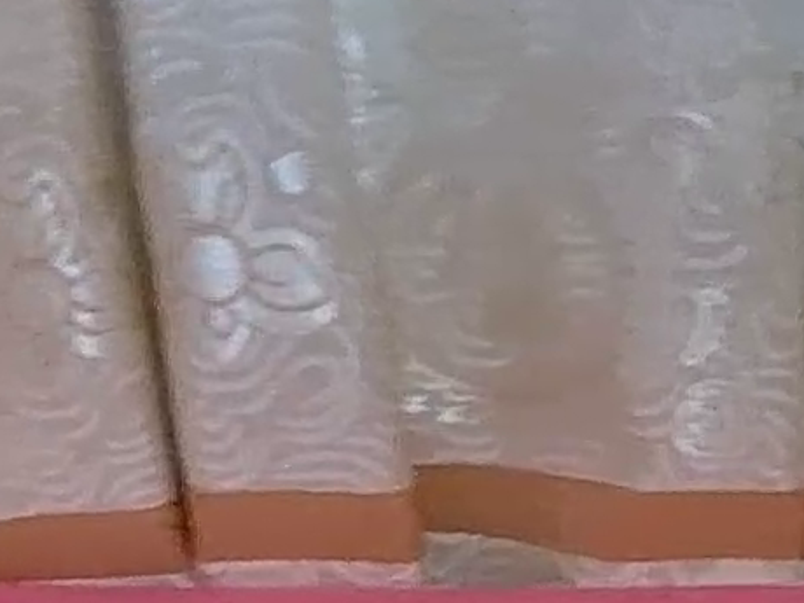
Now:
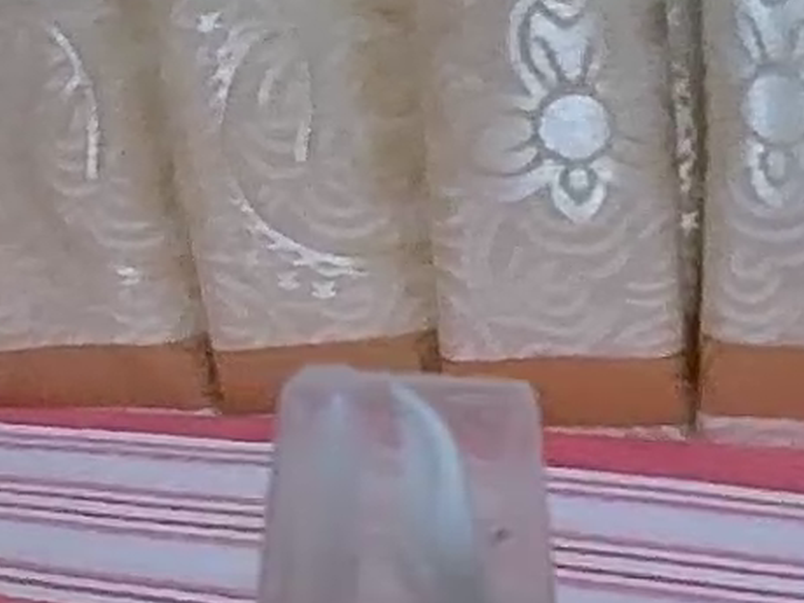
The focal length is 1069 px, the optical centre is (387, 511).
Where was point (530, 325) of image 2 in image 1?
[29, 487]
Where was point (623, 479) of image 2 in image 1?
out of view
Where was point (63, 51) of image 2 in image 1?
out of view
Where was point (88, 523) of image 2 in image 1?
out of view
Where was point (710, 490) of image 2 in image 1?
out of view
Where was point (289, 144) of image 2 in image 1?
out of view
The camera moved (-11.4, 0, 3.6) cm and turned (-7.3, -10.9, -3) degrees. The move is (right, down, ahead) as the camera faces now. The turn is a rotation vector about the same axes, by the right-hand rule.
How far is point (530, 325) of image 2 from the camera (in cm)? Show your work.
In image 1: (29, 487)
Lens distortion: too large to triangulate
Estimated depth ≈ 38.8 cm
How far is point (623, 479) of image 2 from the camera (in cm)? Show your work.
In image 1: out of view, so can't triangulate
Estimated depth ≈ 36.9 cm
